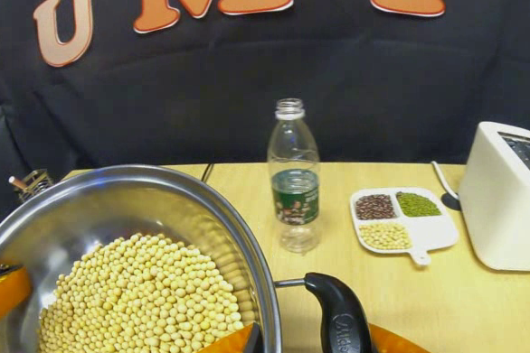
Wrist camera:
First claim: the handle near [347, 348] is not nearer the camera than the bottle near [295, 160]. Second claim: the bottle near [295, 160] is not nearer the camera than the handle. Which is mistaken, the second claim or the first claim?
the first claim
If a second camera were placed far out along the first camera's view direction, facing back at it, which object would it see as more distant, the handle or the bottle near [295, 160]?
the handle
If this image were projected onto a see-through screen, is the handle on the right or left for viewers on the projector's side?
right
